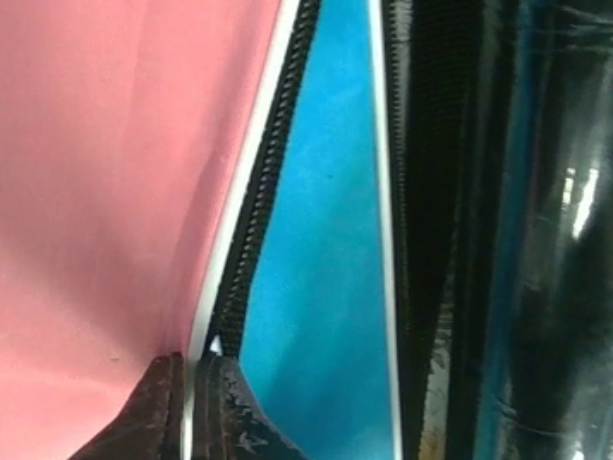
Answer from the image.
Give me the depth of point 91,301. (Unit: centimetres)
In camera coordinates, point 91,301 has a depth of 16.1 centimetres.
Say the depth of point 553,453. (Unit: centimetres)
The depth of point 553,453 is 23.9 centimetres.
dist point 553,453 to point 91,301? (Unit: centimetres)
The real-world distance between point 553,453 and point 91,301 is approximately 15.7 centimetres.
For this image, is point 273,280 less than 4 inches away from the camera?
nope
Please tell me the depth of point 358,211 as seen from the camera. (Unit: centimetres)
From the viewpoint of this photo, point 358,211 is 19.8 centimetres away.
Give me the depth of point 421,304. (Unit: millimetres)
Point 421,304 is at a depth of 228 millimetres.
